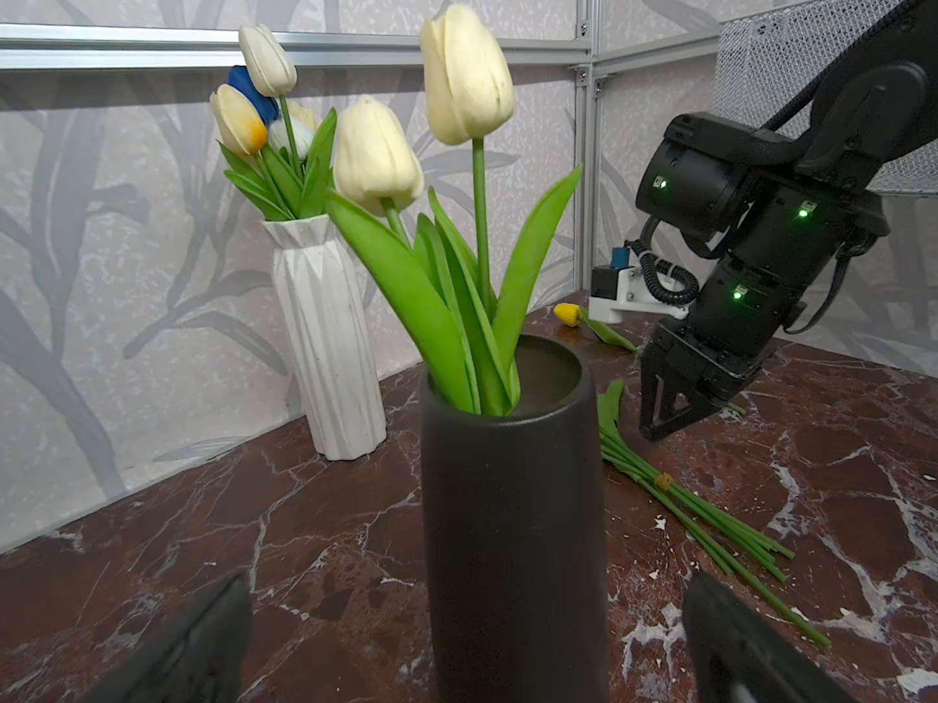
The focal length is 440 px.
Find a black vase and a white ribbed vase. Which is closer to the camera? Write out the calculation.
Black vase: pixel (513, 471), depth ≈ 15.0 cm
White ribbed vase: pixel (313, 270), depth ≈ 39.9 cm
Comparison: 15.0 < 39.9
Closer to the camera: black vase
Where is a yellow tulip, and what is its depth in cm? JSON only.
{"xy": [244, 134], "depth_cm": 33.8}
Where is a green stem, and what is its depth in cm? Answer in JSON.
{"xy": [279, 96], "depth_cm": 36.0}
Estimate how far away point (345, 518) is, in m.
0.41
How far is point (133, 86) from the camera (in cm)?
42.2
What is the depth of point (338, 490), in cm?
44.4
